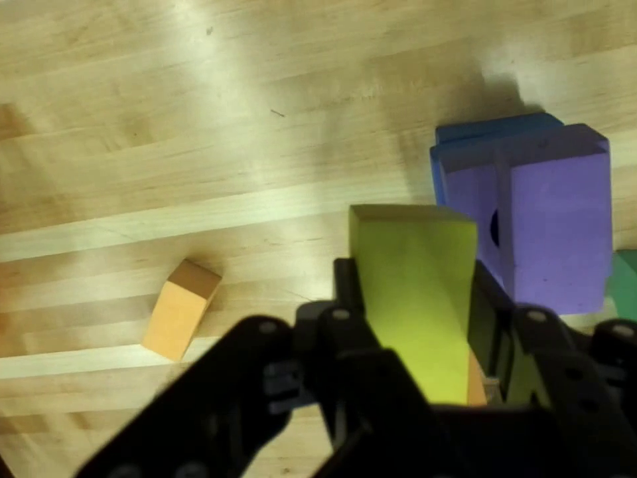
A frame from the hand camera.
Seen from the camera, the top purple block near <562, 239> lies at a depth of 24 cm.
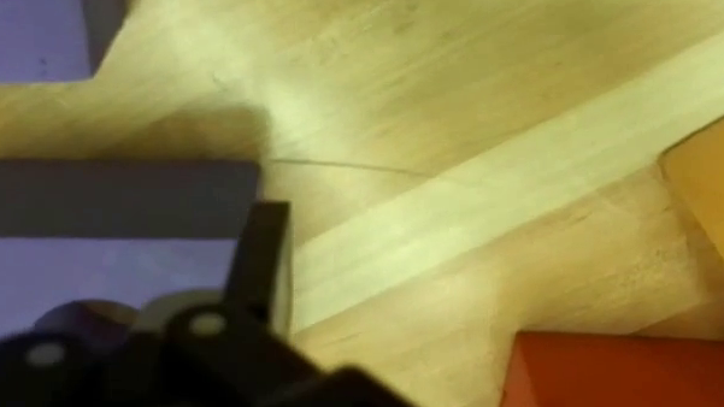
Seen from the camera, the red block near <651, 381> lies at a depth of 25 cm.
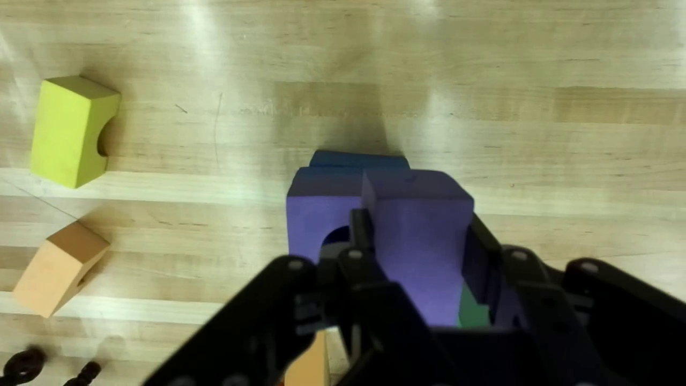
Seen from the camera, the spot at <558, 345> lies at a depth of 8 cm.
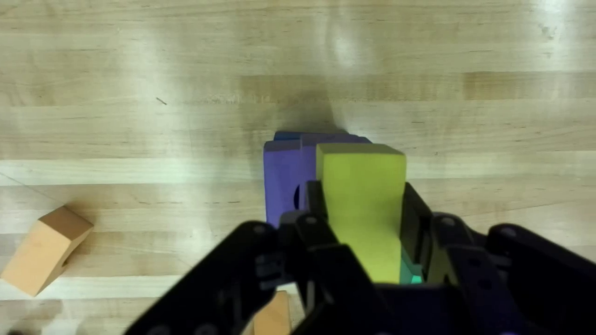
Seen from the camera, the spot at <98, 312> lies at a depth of 38 cm.
